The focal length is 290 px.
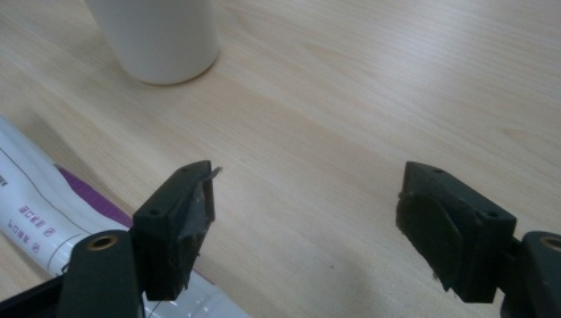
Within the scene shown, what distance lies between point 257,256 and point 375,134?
0.101 meters

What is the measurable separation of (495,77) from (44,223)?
0.277 meters

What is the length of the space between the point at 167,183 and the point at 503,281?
3.40 inches

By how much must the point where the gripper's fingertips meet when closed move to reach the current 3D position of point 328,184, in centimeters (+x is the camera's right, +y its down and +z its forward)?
(1.8, 0.8, 4.4)

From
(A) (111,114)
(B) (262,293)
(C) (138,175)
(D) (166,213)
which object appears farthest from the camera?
(A) (111,114)

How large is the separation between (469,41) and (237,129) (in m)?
0.201

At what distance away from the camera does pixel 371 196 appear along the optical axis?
0.153 meters

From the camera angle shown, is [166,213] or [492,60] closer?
[166,213]

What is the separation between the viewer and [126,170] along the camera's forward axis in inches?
6.33

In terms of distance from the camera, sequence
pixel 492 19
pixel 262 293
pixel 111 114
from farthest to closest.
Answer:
pixel 492 19, pixel 111 114, pixel 262 293

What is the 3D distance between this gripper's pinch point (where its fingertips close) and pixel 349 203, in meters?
0.050

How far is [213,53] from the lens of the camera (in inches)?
7.96

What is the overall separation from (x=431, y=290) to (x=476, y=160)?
0.274ft

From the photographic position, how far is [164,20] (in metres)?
0.160

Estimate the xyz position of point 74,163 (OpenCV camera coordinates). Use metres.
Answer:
(-0.117, 0.003, 0.163)

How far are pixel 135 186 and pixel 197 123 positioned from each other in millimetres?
52

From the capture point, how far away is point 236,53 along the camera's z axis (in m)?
0.218

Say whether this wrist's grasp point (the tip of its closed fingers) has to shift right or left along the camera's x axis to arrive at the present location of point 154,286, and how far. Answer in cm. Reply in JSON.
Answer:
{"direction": "left", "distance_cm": 3.9}

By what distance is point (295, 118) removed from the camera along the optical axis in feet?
0.599

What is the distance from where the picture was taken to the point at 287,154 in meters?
0.168

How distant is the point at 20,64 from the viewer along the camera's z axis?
0.211 metres

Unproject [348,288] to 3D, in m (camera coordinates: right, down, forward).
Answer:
(0.031, 0.058, 0.128)

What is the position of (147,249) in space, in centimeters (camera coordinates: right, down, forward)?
(-3.1, 2.1, 6.6)

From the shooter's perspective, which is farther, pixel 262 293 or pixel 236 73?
pixel 236 73

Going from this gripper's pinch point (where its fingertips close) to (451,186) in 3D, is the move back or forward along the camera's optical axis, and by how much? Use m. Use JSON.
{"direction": "back", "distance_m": 0.036}

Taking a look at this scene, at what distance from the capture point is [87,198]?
0.434 feet

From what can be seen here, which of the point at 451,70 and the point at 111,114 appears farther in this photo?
the point at 451,70
